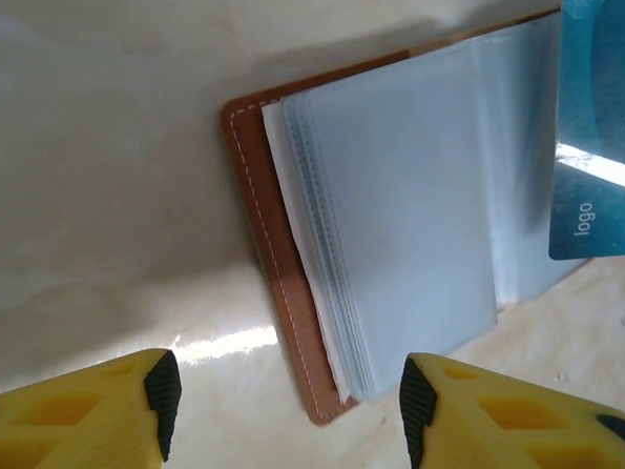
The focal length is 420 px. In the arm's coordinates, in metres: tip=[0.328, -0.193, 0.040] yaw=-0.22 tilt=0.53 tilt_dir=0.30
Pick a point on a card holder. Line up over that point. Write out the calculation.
Card holder: at (377, 227)
Spot straight below the gripper: (246, 323)
Offset right in the picture ≈ 0.034 m
Offset up in the picture ≈ 0.027 m
Picture right, in the arm's axes = (cos(yaw), sin(yaw)) = (cos(-0.22), sin(-0.22)) = (0.976, -0.218)
Picture up, in the arm's axes = (-sin(yaw), cos(yaw)) = (0.218, 0.976)
Move = offset right × picture right + offset up × picture up = 0.034 × (0.976, -0.218) + 0.027 × (0.218, 0.976) = (0.039, 0.019) m
New position = tip + move = (0.328, -0.193) + (0.039, 0.019) = (0.367, -0.174) m
Distance to move = √(0.039² + 0.019²) = 0.043 m
Lined up before moving (within 0.02 m)? 0.043 ≥ 0.02, so no
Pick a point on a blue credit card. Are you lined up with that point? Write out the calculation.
Blue credit card: at (592, 122)
Spot straight below the gripper: (246, 323)
Offset right in the picture ≈ 0.092 m
Offset up in the picture ≈ 0.056 m
Picture right, in the arm's axes = (cos(yaw), sin(yaw)) = (cos(-0.22), sin(-0.22)) = (0.976, -0.218)
Picture up, in the arm's axes = (-sin(yaw), cos(yaw)) = (0.218, 0.976)
Move = offset right × picture right + offset up × picture up = 0.092 × (0.976, -0.218) + 0.056 × (0.218, 0.976) = (0.102, 0.035) m
New position = tip + move = (0.328, -0.193) + (0.102, 0.035) = (0.430, -0.158) m
Distance to move = √(0.102² + 0.035²) = 0.108 m
Lined up (within 0.02 m)? 0.108 ≥ 0.02, so no
